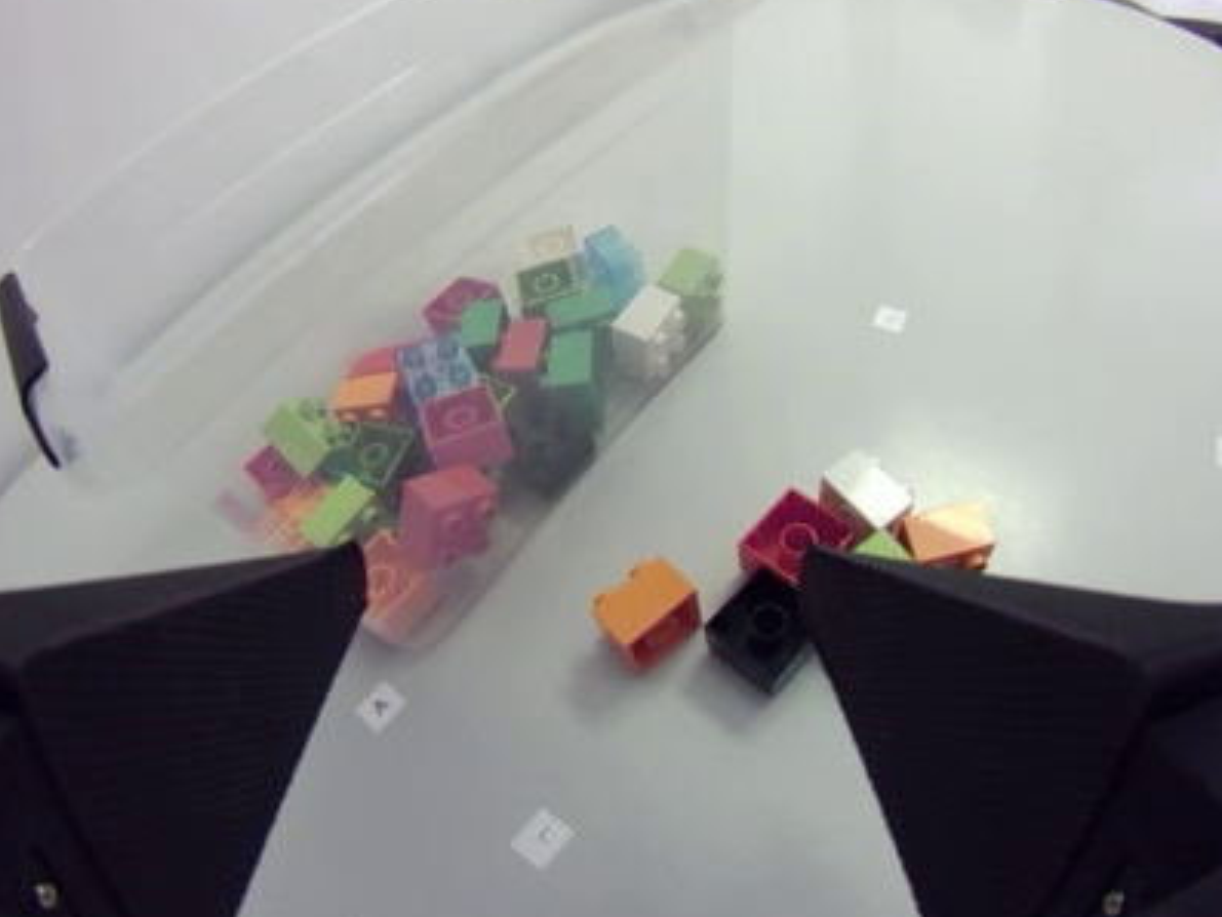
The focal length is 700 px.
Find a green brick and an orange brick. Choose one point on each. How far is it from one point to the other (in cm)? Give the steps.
Green brick: at (346, 515), depth ≈ 19.4 cm
Orange brick: at (647, 607), depth ≈ 22.3 cm
Difference across the image ≈ 9.8 cm
Depth difference = 22.3 − 19.4 = 2.9 cm
Distance = √(difference across the image² + depth difference²) = √(9.8² + 2.9²) = 10.2 cm
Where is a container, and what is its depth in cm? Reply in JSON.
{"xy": [475, 143], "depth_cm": 16.3}
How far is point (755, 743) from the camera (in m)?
0.210
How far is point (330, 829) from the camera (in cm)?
21.2
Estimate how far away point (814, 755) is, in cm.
20.2
